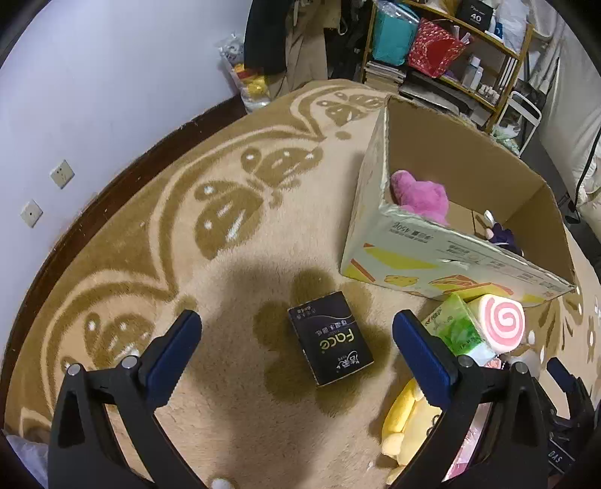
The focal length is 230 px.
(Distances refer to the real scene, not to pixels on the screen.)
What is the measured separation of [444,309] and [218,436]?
0.21 m

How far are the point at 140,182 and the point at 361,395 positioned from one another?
1.13 metres

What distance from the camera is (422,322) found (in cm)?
17.9

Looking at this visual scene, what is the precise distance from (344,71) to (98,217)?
1.34m

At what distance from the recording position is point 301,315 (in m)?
0.17

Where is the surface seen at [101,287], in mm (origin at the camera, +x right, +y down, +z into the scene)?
(-224, 48, 191)

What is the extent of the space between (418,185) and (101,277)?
0.37 m

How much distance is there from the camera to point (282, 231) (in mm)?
228

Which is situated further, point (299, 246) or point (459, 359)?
point (299, 246)

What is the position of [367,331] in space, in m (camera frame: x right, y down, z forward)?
(0.061, 0.075, 0.185)

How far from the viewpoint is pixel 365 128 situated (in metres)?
0.32

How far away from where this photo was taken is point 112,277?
199mm

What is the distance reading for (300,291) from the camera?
20.0 cm

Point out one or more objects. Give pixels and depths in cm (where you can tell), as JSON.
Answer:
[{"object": "black tissue pack", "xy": [331, 339], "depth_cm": 16.1}, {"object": "beige rug", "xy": [263, 433], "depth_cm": 13.6}, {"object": "small dark toy", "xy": [503, 233]}, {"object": "purple plush", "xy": [421, 196], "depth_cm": 20.4}]

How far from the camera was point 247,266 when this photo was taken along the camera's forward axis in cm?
20.8

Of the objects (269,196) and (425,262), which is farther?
(269,196)

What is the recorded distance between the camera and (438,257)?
0.13 metres

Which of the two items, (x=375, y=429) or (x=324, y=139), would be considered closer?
(x=375, y=429)
